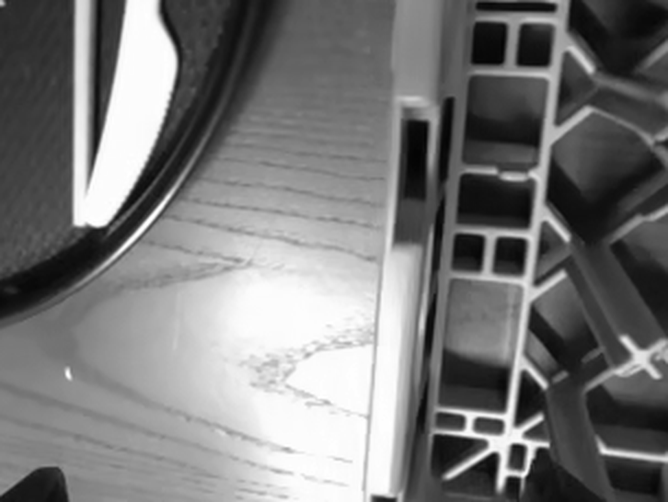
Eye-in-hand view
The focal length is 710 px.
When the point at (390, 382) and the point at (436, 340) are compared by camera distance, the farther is the point at (436, 340).
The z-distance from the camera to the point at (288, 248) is 0.27 metres.
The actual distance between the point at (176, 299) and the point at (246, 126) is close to 0.08 metres.
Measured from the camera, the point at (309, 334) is 0.28 metres away.
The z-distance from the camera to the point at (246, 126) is 0.26 metres.
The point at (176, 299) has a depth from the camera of 0.28 metres.
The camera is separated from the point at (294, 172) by 0.26 metres.
